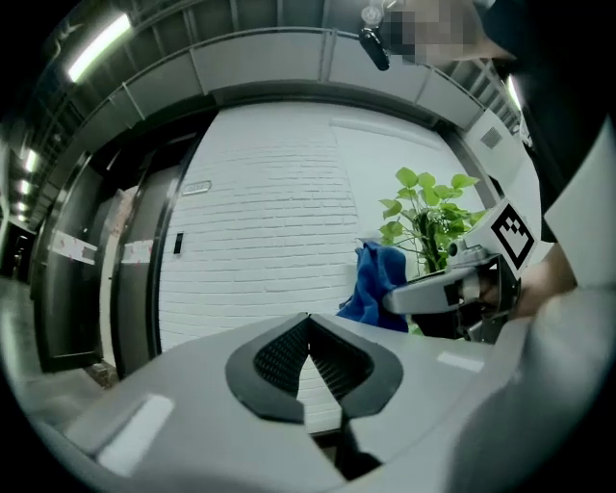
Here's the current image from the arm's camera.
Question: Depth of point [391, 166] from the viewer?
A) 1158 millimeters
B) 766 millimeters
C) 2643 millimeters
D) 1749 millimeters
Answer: A)

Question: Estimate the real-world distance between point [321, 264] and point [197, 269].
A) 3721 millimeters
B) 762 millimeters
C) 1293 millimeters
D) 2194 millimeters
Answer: B)

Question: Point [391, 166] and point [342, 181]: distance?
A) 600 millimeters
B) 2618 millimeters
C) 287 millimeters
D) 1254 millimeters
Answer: A)

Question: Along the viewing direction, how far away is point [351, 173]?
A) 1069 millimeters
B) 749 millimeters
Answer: A)

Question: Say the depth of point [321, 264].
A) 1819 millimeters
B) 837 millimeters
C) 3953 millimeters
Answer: B)

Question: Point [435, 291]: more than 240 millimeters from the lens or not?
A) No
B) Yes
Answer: A)

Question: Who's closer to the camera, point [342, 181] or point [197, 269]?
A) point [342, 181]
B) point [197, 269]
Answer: B)

